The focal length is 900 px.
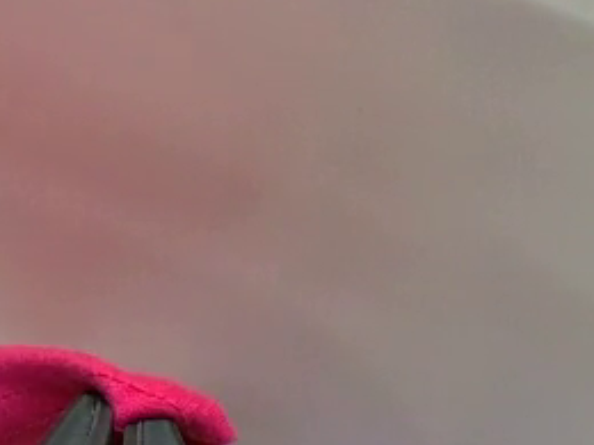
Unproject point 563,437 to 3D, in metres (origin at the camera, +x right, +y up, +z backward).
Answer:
(0.197, -0.161, -0.691)

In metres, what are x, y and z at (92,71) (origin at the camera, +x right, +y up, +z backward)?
(-0.133, 0.097, -0.579)

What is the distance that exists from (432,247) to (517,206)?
0.059 m

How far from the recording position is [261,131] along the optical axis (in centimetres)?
58.8

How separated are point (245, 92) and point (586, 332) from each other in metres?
0.283

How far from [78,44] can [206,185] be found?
0.125 m

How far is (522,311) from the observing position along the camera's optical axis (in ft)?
2.088

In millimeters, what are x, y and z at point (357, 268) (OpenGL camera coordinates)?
(40, -32, -634)

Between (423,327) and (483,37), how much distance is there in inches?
8.34

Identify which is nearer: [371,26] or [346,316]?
[371,26]

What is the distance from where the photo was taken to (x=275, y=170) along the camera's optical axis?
1.972ft

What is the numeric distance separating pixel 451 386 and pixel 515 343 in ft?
0.198

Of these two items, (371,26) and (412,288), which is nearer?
(371,26)

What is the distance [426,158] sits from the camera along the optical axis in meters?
0.584

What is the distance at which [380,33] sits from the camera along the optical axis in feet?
1.796

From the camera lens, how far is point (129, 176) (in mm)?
617

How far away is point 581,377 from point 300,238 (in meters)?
0.223

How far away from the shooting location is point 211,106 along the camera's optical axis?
1.912 ft

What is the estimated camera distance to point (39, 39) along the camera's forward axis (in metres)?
0.570

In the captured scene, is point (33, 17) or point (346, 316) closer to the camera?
point (33, 17)

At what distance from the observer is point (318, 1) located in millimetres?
542
